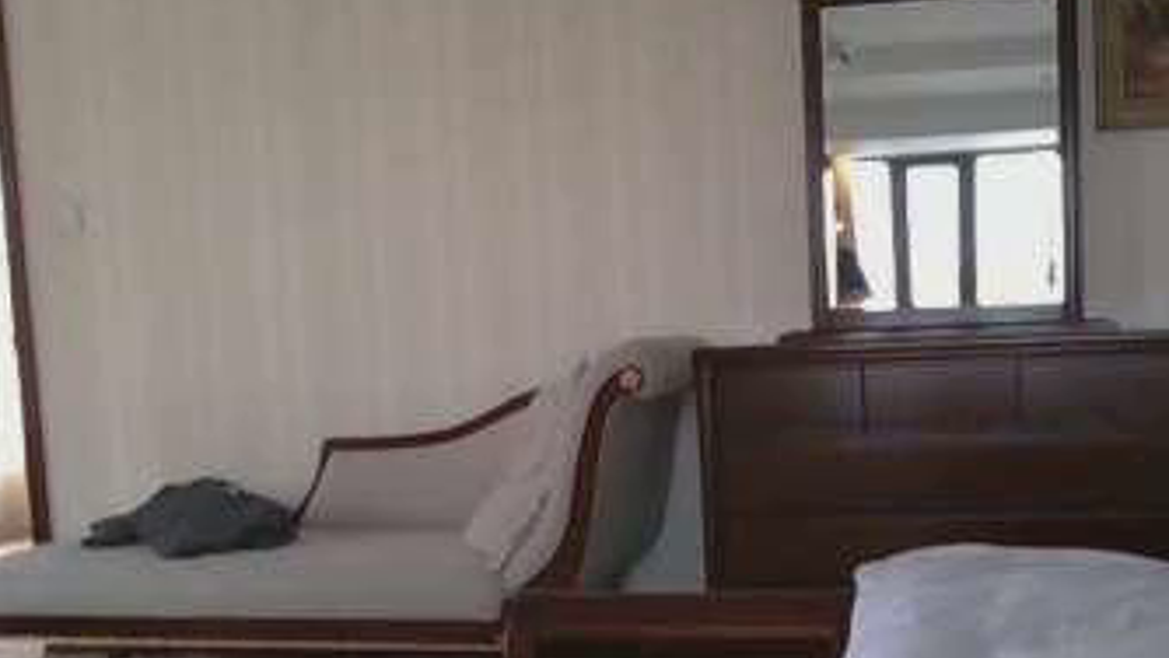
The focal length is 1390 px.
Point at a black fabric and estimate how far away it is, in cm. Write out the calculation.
Position in the image: (197, 516)
Opposite edges: (87, 531), (285, 507)
Size in pixels = √((285 - 87)² + (531 - 507)²) = 199 px
Physical size ≈ 52.6 cm
Distance from the camera = focal length · physical size / size in pixels = 1390 · 52.6 / 199 = 367.4 cm
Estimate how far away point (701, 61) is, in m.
3.49
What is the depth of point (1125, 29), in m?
3.31
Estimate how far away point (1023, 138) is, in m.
3.36
